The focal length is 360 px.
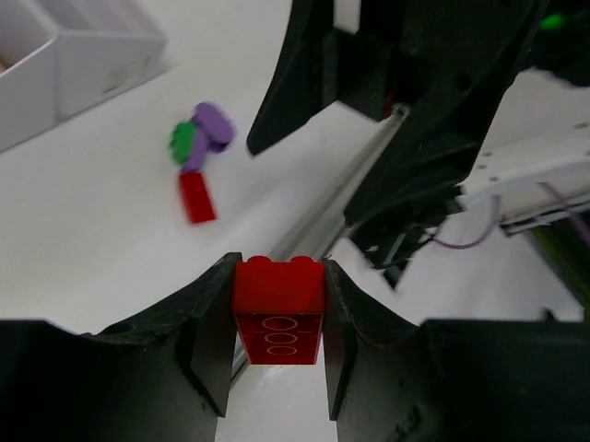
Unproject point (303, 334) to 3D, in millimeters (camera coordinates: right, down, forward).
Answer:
(3, 43, 139)

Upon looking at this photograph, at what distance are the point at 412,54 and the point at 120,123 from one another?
1.229ft

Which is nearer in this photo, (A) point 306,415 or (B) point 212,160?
(A) point 306,415

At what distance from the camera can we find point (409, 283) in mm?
605

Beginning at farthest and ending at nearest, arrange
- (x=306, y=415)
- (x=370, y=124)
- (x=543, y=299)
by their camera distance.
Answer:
(x=543, y=299), (x=370, y=124), (x=306, y=415)

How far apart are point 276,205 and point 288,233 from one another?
43 mm

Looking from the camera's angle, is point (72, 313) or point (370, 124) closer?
point (72, 313)

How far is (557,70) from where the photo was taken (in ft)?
0.781

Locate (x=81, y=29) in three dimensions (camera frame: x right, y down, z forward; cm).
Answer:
(-26.7, -24.4, 44.8)

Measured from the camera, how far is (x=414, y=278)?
0.613m

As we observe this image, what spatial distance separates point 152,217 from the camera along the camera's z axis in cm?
42.2

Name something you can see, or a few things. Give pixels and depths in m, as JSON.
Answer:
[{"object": "red lego", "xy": [277, 286], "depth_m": 0.124}, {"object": "green lego", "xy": [182, 139], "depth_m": 0.442}, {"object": "purple lego", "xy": [212, 129], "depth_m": 0.467}]

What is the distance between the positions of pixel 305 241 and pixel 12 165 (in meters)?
0.356

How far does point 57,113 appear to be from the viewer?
0.386 m

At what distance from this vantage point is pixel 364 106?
0.776 ft

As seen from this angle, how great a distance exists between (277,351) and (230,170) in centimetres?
37.2

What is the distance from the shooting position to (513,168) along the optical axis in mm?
442

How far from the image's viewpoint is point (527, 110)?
26.21 inches
